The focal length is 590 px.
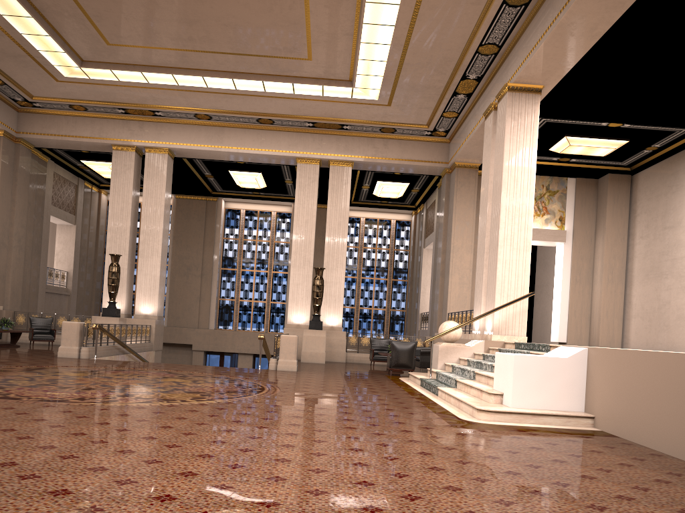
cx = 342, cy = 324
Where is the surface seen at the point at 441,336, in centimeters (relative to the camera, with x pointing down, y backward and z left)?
(28, -1253, -210)

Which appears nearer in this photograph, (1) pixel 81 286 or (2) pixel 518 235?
(2) pixel 518 235

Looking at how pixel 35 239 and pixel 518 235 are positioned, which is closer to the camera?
pixel 518 235

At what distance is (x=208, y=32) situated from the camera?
13.1 meters

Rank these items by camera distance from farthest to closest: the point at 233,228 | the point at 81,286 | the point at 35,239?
the point at 233,228, the point at 81,286, the point at 35,239

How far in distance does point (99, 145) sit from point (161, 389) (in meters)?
13.2

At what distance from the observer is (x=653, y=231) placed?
16.9m

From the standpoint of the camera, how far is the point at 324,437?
17.5ft

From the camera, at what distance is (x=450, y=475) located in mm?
4184

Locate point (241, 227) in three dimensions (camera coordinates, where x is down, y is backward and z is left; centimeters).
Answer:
(-424, -2586, 445)

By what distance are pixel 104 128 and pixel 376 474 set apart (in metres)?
17.6

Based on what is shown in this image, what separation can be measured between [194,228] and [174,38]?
1216 centimetres

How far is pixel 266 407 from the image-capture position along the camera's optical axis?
706 centimetres

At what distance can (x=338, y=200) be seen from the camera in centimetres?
1864

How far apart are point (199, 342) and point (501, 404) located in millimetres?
18958

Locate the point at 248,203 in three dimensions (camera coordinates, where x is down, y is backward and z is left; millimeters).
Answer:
(-5302, -25861, 4124)

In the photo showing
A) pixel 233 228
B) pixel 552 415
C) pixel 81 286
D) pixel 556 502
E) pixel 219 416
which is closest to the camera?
pixel 556 502

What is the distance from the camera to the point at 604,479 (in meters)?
4.36

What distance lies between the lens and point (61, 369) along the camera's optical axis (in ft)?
33.9

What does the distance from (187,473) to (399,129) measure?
16.0 m

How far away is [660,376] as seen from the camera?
5.76 meters

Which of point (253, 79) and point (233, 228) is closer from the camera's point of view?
point (253, 79)

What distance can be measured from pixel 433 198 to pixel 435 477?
19.2 metres
